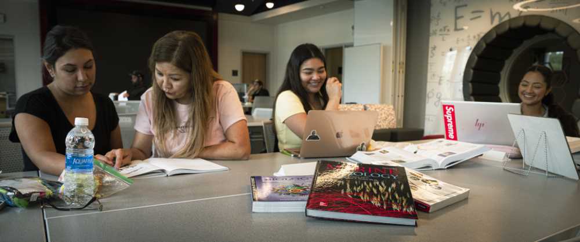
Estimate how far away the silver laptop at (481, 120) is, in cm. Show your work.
Edges: (442, 110), (520, 113)
Actual span: about 38.5 cm
Span in pixels = sqrt((520 - 442)^2 + (113 - 110)^2) = 78 px
Focal length: about 380 px
Distance = focal length * actual span / span in pixels = 380 * 38.5 / 78 = 187.6 cm
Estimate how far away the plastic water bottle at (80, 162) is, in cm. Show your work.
Edges: (79, 117), (78, 207)
Actual span: about 24.2 cm
Span in pixels = sqrt((79 - 78)^2 + (207 - 117)^2) = 90 px
Distance = focal length * actual span / span in pixels = 380 * 24.2 / 90 = 102.2 cm
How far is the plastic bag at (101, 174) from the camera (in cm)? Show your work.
Edges: (62, 185), (126, 188)
Actual span: about 19.2 cm
Span in pixels = sqrt((126 - 62)^2 + (188 - 185)^2) = 64 px
Distance = focal length * actual span / span in pixels = 380 * 19.2 / 64 = 114.0 cm
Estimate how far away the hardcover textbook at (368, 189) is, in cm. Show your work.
Edges: (306, 201), (416, 210)
Actual span: about 27.0 cm
Span in pixels = sqrt((416 - 306)^2 + (210 - 201)^2) = 110 px
Distance = focal length * actual span / span in pixels = 380 * 27.0 / 110 = 93.3 cm
